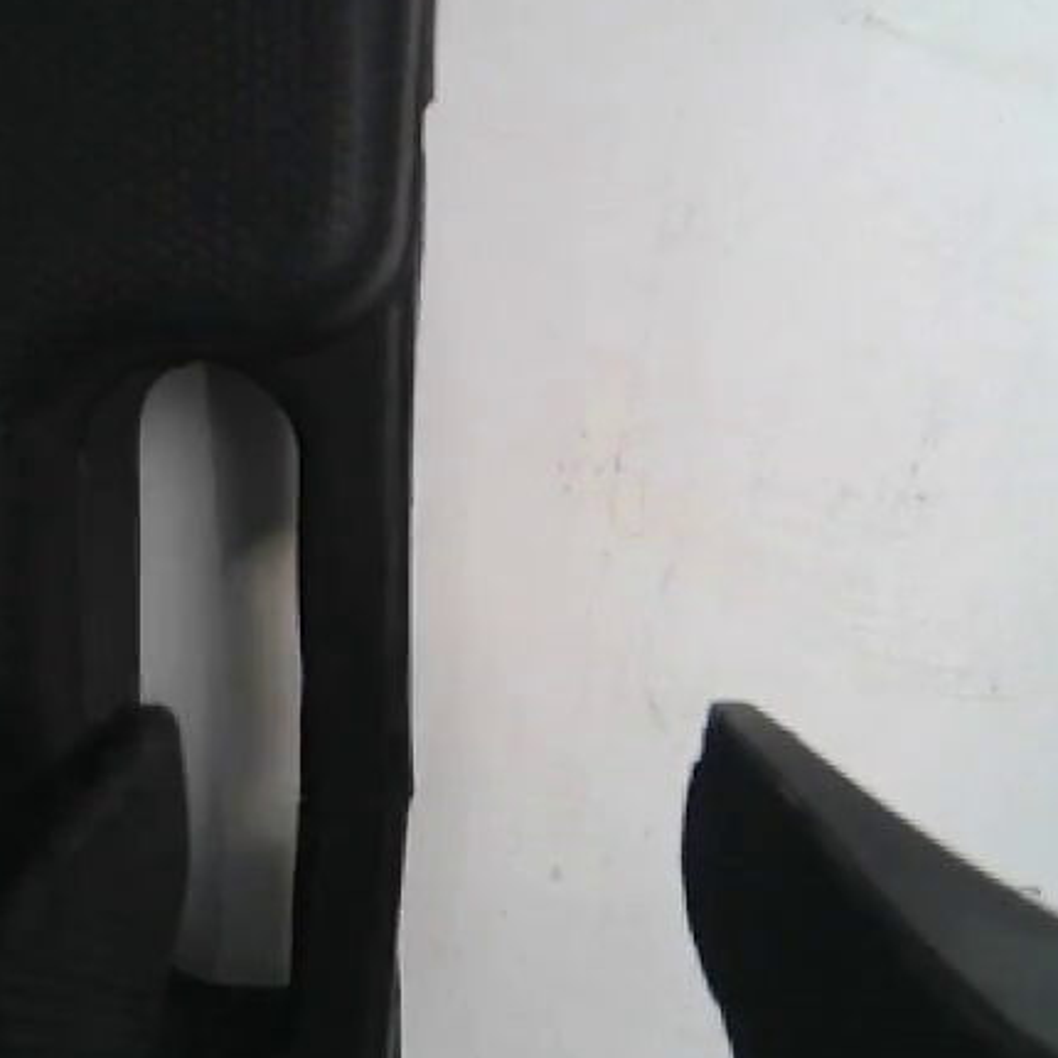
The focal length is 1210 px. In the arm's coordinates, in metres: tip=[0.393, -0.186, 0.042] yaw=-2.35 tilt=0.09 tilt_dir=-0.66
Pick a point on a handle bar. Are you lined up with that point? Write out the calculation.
Handle bar: at (348, 626)
Where the gripper would land: (438, 598)
Error right in the picture ≈ -0.010 m
Error up in the picture ≈ 0.014 m, after correcting for the viewing angle (in raw pixels, the point is below the landing spot)
Picture right, in the arm's axes = (cos(yaw), sin(yaw)) = (cos(-2.35), sin(-2.35)) = (-0.703, -0.711)
Picture up, in the arm's axes = (-sin(yaw), cos(yaw)) = (0.711, -0.703)
Move = error right · picture right + error up · picture up = -0.010 · (-0.703, -0.711) + 0.014 · (0.711, -0.703) = (0.017, -0.003) m
New position = tip + move = (0.393, -0.186) + (0.017, -0.003) = (0.410, -0.189) m
Distance to move = √(0.017² + (-0.003)²) = 0.017 m
Lined up (within 0.02 m)? 0.017 < 0.02, so yes
